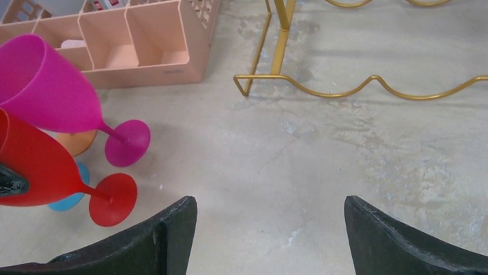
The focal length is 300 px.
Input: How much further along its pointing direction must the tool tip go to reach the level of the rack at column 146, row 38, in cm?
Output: around 34.3 cm
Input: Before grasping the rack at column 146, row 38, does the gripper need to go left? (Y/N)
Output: Y
